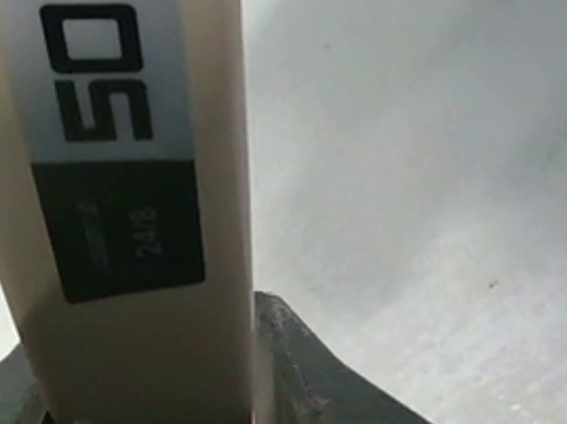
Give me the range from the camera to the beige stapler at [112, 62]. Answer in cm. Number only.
7.0

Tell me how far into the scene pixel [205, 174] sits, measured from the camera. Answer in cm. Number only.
7.9

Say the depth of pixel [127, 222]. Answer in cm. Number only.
8.0

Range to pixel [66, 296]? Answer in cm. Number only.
8.4

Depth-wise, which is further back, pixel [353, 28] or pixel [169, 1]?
pixel [353, 28]

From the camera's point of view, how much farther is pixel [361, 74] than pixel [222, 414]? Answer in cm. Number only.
8.5

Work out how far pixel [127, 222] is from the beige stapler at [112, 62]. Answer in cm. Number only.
1.7

